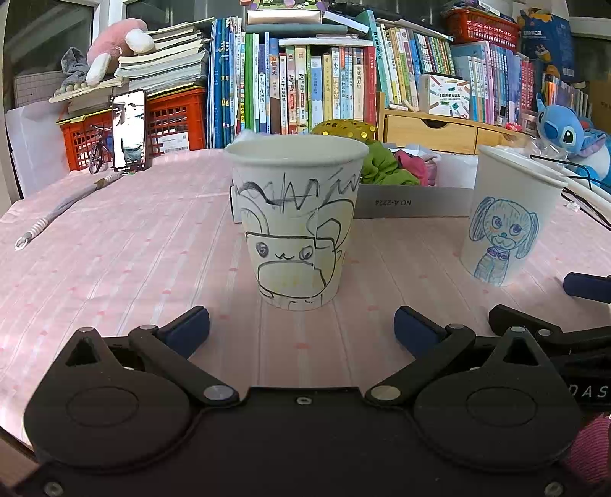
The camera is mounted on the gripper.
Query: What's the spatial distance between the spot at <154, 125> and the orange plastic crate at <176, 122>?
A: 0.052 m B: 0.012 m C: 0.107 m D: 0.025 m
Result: A
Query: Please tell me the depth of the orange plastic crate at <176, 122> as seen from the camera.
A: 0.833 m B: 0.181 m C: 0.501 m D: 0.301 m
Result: C
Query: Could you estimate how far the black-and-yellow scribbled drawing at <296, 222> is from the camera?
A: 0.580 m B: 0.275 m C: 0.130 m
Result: C
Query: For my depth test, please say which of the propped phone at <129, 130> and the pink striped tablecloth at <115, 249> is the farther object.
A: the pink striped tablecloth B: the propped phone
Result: B
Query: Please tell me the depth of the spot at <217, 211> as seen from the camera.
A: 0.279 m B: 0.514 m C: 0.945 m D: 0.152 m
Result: A
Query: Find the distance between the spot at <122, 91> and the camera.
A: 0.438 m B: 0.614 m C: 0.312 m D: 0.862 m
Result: A
